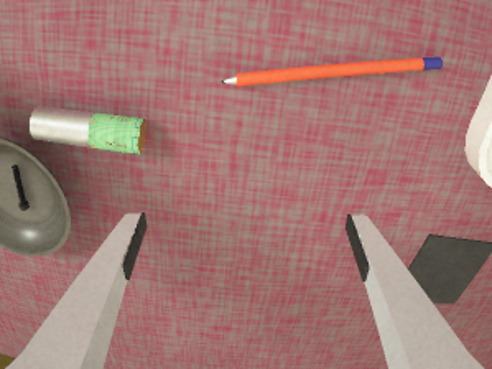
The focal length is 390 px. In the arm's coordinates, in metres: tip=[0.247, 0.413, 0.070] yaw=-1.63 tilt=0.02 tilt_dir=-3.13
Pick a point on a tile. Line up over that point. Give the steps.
Tile: at (448, 266)
Where the gripper would land: (246, 98)
Gap right in the picture ~ 0.170 m
Gap up in the picture ~ -0.143 m
Picture right, in the arm's axes = (cos(yaw), sin(yaw)) = (cos(-1.63), sin(-1.63)) = (-0.059, -0.998)
Picture up, in the arm's axes = (-sin(yaw), cos(yaw)) = (0.998, -0.059)
Move = gap right * picture right + gap up * picture up = 0.170 * (-0.059, -0.998) + (-0.143) * (0.998, -0.059) = (-0.153, -0.161) m
Target = tip + move = (0.247, 0.413) + (-0.153, -0.161) = (0.094, 0.252) m
Distance to move = sqrt((-0.153)**2 + (-0.161)**2) = 0.222 m
Lined up before the move (within 0.02 m)? 0.222 >= 0.02, so no
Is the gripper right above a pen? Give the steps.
Pen: at (334, 71)
Where the gripper would land: (246, 98)
Gap right in the picture ~ 0.049 m
Gap up in the picture ~ 0.019 m
Picture right, in the arm's axes = (cos(yaw), sin(yaw)) = (cos(-1.63), sin(-1.63)) = (-0.059, -0.998)
Picture up, in the arm's axes = (-sin(yaw), cos(yaw)) = (0.998, -0.059)
Move = gap right * picture right + gap up * picture up = 0.049 * (-0.059, -0.998) + 0.019 * (0.998, -0.059) = (0.016, -0.050) m
Target = tip + move = (0.247, 0.413) + (0.016, -0.050) = (0.263, 0.363) m
Distance to move = sqrt(0.016**2 + (-0.050)**2) = 0.052 m
Lined up (within 0.02 m)? 0.052 >= 0.02, so no
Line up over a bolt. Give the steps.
Bolt: at (20, 188)
Where the gripper would land: (246, 98)
Gap right in the picture ~ -0.159 m
Gap up in the picture ~ -0.062 m
Picture right, in the arm's axes = (cos(yaw), sin(yaw)) = (cos(-1.63), sin(-1.63)) = (-0.059, -0.998)
Picture up, in the arm's axes = (-sin(yaw), cos(yaw)) = (0.998, -0.059)
Move = gap right * picture right + gap up * picture up = -0.159 * (-0.059, -0.998) + (-0.062) * (0.998, -0.059) = (-0.052, 0.162) m
Target = tip + move = (0.247, 0.413) + (-0.052, 0.162) = (0.195, 0.575) m
Distance to move = sqrt((-0.052)**2 + 0.162**2) = 0.170 m
Lined up before the move (within 0.02 m)? 0.170 >= 0.02, so no
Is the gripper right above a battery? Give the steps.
Battery: at (88, 129)
Where the gripper would land: (246, 98)
Gap right in the picture ~ -0.090 m
Gap up in the picture ~ -0.011 m
Picture right, in the arm's axes = (cos(yaw), sin(yaw)) = (cos(-1.63), sin(-1.63)) = (-0.059, -0.998)
Picture up, in the arm's axes = (-sin(yaw), cos(yaw)) = (0.998, -0.059)
Move = gap right * picture right + gap up * picture up = -0.090 * (-0.059, -0.998) + (-0.011) * (0.998, -0.059) = (-0.006, 0.090) m
Target = tip + move = (0.247, 0.413) + (-0.006, 0.090) = (0.241, 0.503) m
Distance to move = sqrt((-0.006)**2 + 0.090**2) = 0.090 m
Lined up (within 0.02 m)? 0.090 >= 0.02, so no
